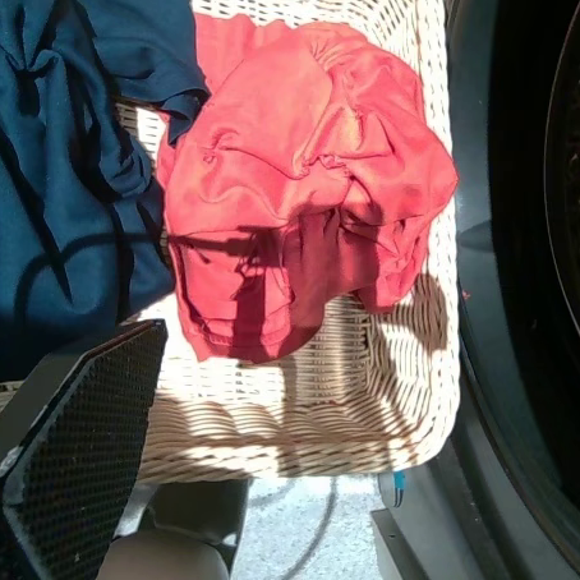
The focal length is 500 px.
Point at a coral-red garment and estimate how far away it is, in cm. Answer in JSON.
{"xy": [302, 184], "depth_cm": 25.9}
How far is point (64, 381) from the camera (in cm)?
7.4
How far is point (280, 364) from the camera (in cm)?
31.8
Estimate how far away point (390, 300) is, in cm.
28.8
